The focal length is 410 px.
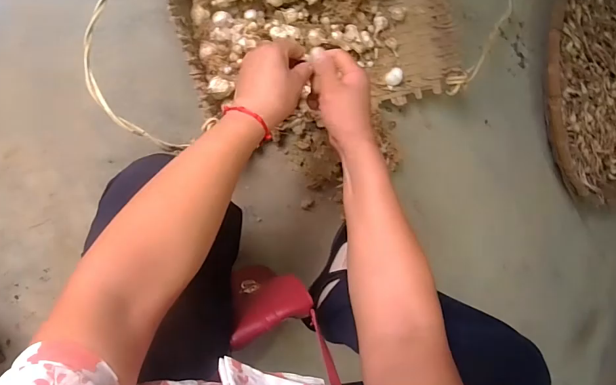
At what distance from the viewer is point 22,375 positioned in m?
0.172

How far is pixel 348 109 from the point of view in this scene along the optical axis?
42.6 cm

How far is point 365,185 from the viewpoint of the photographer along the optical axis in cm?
41.5

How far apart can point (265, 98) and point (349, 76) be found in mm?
112

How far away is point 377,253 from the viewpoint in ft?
1.304

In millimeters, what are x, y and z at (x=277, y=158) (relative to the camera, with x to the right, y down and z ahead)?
(-47, -54, 638)

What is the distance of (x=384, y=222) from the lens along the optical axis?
1.322 ft

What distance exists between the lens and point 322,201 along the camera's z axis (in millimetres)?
669

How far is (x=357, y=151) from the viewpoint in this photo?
421mm

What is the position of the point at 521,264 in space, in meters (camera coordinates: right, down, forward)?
(0.527, 0.173, 0.880)

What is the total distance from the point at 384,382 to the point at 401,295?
85 millimetres

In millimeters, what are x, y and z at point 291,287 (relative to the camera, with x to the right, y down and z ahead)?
(-19, 114, 479)

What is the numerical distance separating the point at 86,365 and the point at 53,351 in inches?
0.89

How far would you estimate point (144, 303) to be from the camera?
0.876 feet

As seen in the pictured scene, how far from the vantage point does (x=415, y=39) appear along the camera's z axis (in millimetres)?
614
